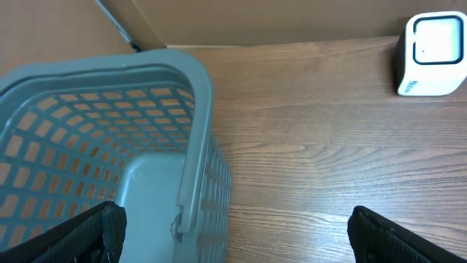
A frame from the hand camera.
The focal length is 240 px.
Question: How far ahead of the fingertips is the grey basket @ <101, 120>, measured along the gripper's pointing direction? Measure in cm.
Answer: 27.0 cm from the fingertips.

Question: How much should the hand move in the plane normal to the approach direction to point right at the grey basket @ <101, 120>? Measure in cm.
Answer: Aligning the claw with the grey basket @ <101, 120> in the tool frame takes 20.9 cm left and 7.4 cm down.

